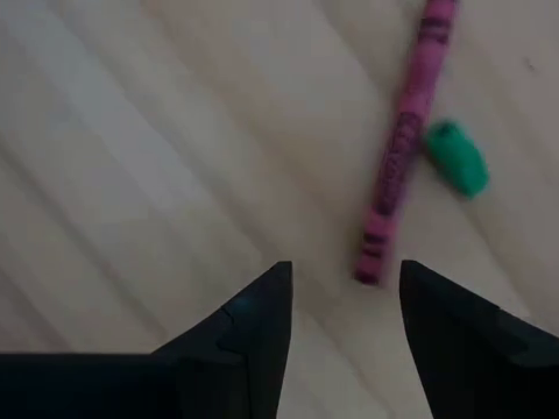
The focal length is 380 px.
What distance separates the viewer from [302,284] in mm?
115

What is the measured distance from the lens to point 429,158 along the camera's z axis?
11.1 cm

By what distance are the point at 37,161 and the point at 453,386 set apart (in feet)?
0.398

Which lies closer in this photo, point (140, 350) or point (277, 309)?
point (277, 309)

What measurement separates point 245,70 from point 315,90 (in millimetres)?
21

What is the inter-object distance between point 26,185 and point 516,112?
146mm

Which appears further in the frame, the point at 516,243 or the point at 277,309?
the point at 516,243

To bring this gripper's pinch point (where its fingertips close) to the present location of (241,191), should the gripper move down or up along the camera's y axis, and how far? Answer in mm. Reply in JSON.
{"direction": "up", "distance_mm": 24}

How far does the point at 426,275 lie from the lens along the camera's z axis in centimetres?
9.0

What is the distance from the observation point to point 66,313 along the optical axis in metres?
0.117

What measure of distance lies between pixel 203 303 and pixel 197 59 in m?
0.071

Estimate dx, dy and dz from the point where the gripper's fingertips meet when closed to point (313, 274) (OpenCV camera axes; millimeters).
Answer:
(-9, 1, 7)

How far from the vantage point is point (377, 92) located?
0.109 m

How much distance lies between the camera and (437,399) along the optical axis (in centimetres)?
7.9

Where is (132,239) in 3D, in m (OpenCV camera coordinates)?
(-0.043, 0.009, 0.115)

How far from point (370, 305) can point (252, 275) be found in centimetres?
3.8

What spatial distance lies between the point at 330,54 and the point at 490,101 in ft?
0.166

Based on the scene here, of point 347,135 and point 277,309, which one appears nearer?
point 277,309

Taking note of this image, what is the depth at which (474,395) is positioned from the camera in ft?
0.208

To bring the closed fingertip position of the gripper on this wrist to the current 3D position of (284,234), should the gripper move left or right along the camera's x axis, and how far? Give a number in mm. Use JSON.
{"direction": "left", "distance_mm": 18}

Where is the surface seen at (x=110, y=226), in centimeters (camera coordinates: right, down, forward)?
(-4.9, 0.5, 11.5)

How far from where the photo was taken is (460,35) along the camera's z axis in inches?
4.23

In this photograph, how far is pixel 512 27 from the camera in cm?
10.7

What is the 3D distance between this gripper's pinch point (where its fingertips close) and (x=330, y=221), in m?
0.017

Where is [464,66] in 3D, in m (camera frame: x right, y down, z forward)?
(0.055, -0.043, 0.108)
